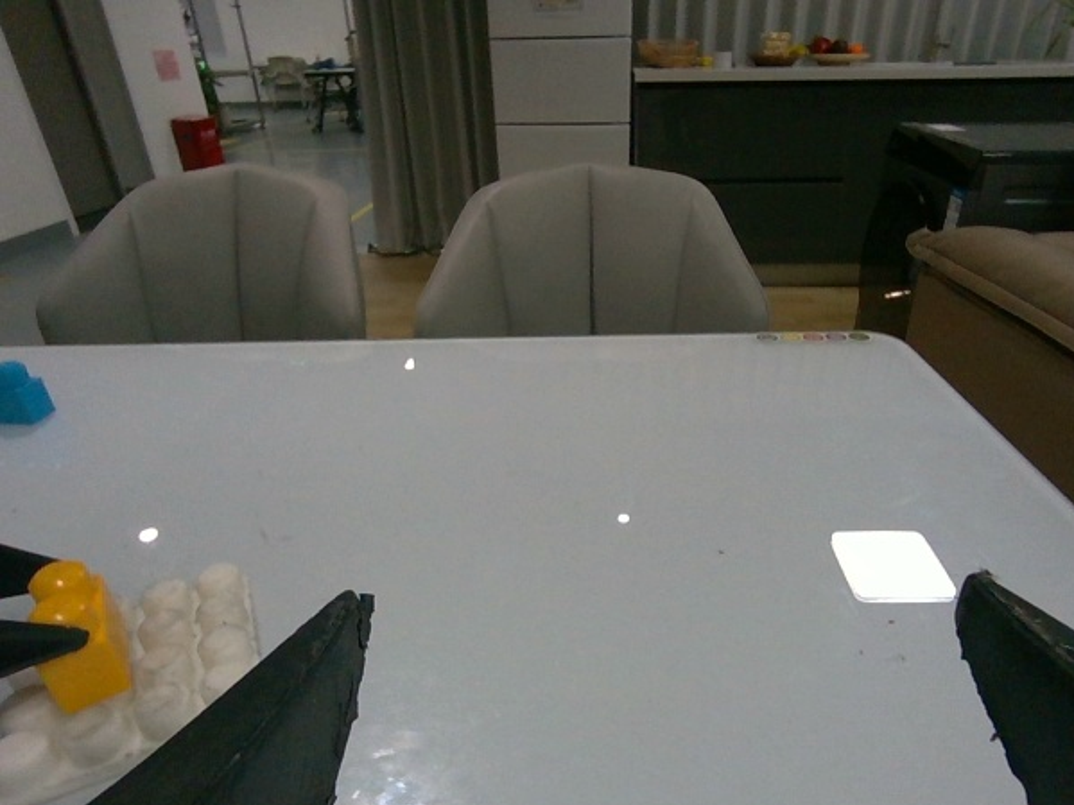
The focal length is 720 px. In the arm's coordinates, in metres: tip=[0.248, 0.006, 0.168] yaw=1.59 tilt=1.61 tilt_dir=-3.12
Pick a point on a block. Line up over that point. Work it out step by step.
Block: at (86, 675)
Spot straight below the gripper: below the picture
Gap right in the picture ~ -0.265 m
Gap up in the picture ~ 0.184 m
Picture right, in the arm's axes = (cos(yaw), sin(yaw)) = (cos(1.59), sin(1.59)) = (-0.019, 1.000)
Picture up, in the arm's axes = (-sin(yaw), cos(yaw)) = (-1.000, -0.019)
Move = gap right * picture right + gap up * picture up = -0.265 * (-0.019, 1.000) + 0.184 * (-1.000, -0.019) = (-0.179, -0.268) m
Target = tip + move = (0.248, 0.006) + (-0.179, -0.268) = (0.069, -0.262) m
Length of the move = sqrt((-0.179)**2 + (-0.268)**2) = 0.322 m
Lined up before moving (within 0.02 m)? 0.322 >= 0.02, so no
